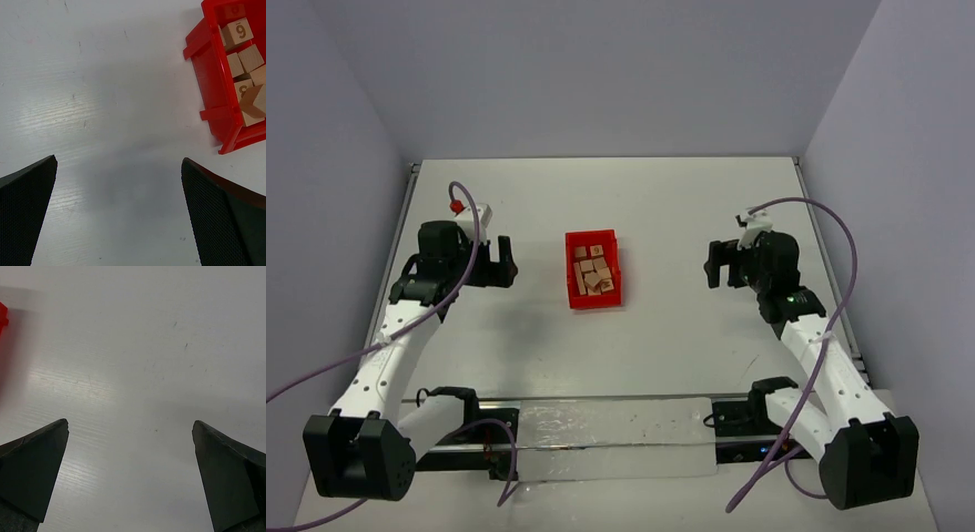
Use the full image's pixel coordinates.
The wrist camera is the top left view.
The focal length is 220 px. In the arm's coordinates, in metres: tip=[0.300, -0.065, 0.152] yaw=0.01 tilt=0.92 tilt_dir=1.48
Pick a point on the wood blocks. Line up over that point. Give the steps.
Wood blocks: at (251, 61)
Going straight down, the gripper lands at: (108, 150)
Error right in the picture ≈ 0.188 m
Error up in the picture ≈ 0.120 m
Picture right, in the arm's axes = (cos(yaw), sin(yaw)) = (cos(0.01), sin(0.01)) = (1.000, 0.010)
Picture up, in the arm's axes = (-sin(yaw), cos(yaw)) = (-0.010, 1.000)
Move = error right × picture right + error up × picture up = 0.188 × (1.000, 0.010) + 0.120 × (-0.010, 1.000) = (0.187, 0.122) m
New position = tip + move = (0.300, -0.065) + (0.187, 0.122) = (0.487, 0.057) m
Distance to move = √(0.187² + 0.122²) = 0.223 m
Lined up before moving (within 0.02 m)? 0.223 ≥ 0.02, so no
